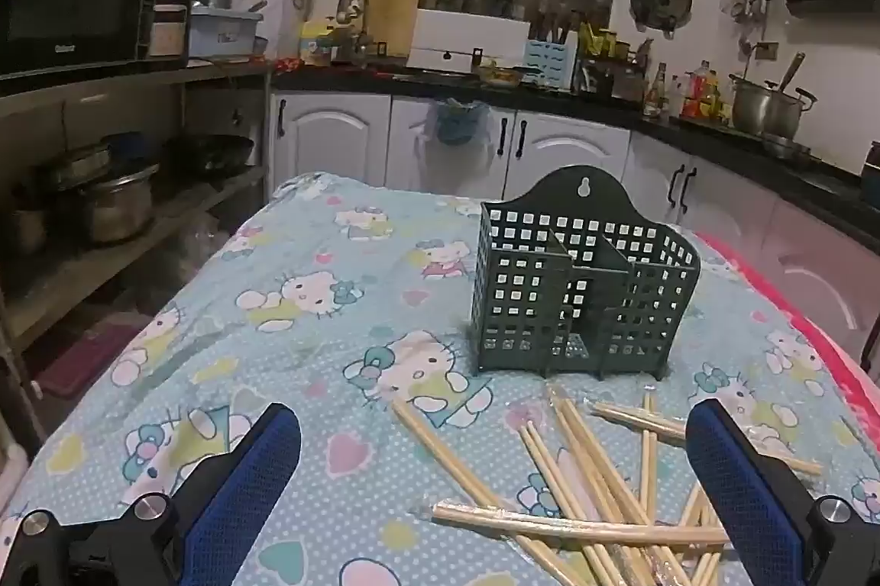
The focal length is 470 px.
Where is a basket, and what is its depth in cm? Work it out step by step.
Location: (585, 309)
Endpoints: (579, 371), (596, 168)
Span in pixels = sqrt((596 - 579)**2 + (371 - 168)**2) = 204 px
True span ~ 17.4 cm
Distance = focal length * true span / span in pixels = 470 * 17.4 / 204 = 40.1 cm
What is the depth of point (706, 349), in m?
0.448
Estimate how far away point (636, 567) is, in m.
0.211
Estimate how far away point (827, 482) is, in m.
0.276
